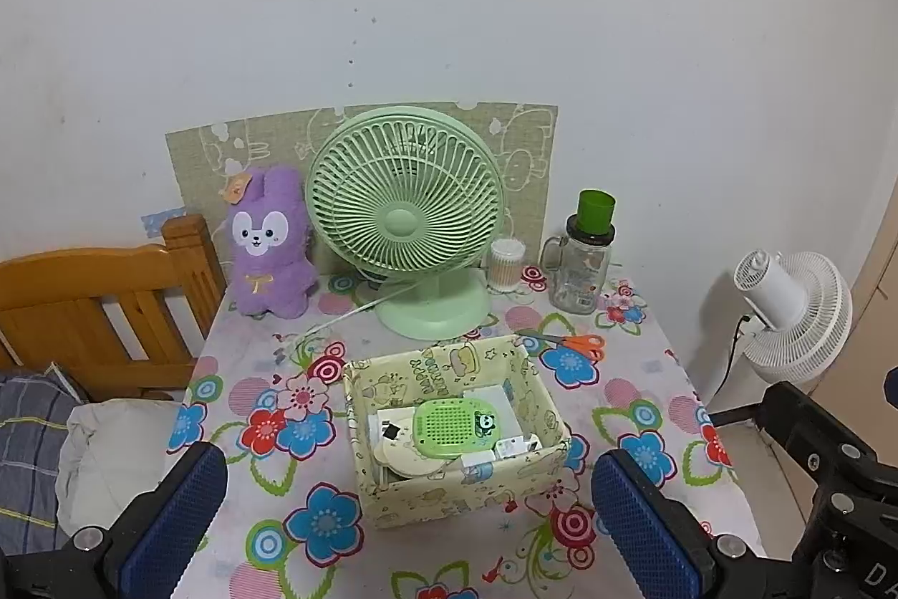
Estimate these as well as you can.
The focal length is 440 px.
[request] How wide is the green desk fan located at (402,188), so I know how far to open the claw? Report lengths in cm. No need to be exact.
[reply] 21 cm
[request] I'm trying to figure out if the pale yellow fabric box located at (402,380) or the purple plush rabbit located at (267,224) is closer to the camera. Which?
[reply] The pale yellow fabric box
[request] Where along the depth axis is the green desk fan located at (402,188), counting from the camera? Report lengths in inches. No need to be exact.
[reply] 17 in
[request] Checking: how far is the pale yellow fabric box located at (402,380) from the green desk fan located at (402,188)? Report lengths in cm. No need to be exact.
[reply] 20 cm
